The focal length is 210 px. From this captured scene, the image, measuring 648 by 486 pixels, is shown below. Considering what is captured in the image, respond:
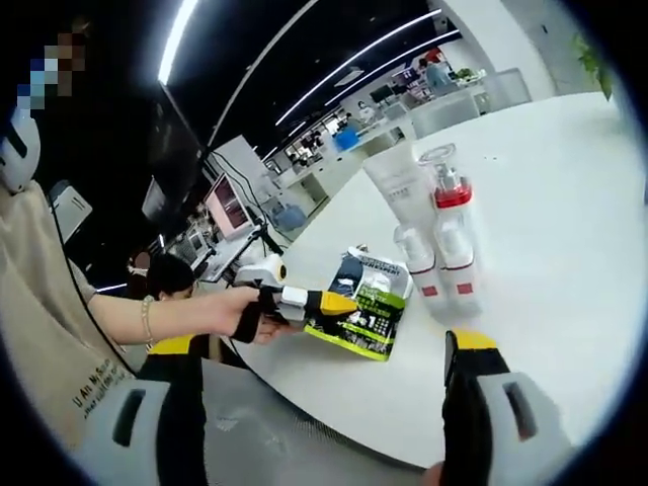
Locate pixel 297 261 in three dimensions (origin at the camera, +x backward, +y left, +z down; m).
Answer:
(-0.632, 0.075, 0.058)

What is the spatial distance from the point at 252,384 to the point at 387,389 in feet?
0.814

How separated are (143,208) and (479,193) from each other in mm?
2157

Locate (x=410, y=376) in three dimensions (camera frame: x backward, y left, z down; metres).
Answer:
(-0.178, -0.093, 0.141)

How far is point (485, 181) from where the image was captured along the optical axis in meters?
0.336

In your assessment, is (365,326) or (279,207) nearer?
(365,326)

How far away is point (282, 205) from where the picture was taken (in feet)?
12.838

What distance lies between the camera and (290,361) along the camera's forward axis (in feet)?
1.003

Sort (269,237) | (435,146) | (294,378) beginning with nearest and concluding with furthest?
(294,378)
(435,146)
(269,237)

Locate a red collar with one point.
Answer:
[454, 195]

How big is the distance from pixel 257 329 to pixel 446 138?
0.925 metres

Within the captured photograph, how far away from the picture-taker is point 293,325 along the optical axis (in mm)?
284

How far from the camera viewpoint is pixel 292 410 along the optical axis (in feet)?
0.729

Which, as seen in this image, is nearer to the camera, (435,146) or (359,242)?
(359,242)

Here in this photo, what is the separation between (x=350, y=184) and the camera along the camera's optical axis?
0.984 m

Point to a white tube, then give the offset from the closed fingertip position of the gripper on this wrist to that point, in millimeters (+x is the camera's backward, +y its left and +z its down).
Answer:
(397, 189), offset (-74, -64, -108)

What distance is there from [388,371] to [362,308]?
0.297ft

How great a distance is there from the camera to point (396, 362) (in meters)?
0.203

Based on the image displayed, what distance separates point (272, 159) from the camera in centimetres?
507.5
